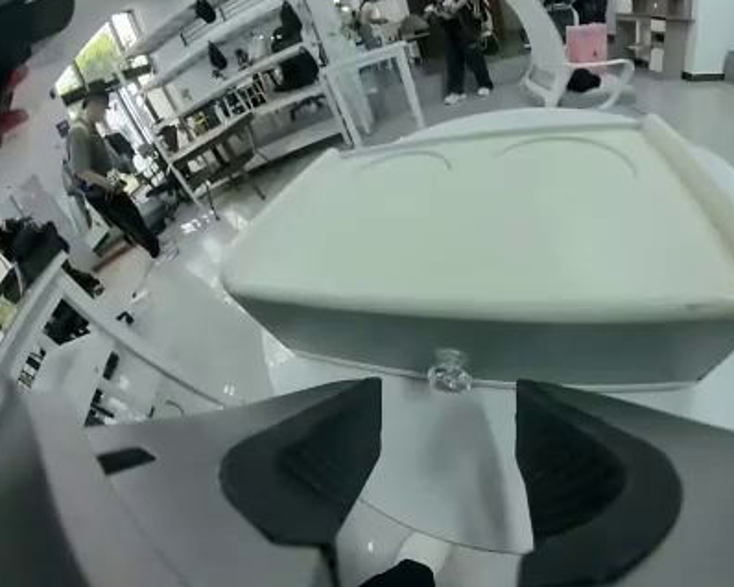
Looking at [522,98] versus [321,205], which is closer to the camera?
[321,205]

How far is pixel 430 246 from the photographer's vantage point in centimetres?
10.5

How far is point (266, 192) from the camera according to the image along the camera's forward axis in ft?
8.301

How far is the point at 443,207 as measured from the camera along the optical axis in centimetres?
11.6

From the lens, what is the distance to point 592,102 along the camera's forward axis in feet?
2.470

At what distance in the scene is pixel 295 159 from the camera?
9.450 ft

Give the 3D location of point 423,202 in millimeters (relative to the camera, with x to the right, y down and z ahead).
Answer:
(25, -43, 125)

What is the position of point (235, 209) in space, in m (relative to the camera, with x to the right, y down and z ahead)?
(-1.290, -0.753, 2.606)

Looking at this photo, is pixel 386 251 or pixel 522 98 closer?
pixel 386 251

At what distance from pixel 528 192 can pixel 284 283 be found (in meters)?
0.114

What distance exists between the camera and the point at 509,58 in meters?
2.227

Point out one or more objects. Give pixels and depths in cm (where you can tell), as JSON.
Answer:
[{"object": "box", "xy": [498, 237], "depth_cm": 9.3}, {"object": "small clear knob", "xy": [449, 370]}]

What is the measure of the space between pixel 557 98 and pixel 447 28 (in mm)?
2120

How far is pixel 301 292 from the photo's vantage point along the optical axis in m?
0.121

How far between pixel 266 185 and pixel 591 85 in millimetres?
2778

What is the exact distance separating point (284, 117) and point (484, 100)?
8.167 feet

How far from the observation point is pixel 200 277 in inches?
79.74

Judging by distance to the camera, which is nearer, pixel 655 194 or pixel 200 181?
pixel 655 194
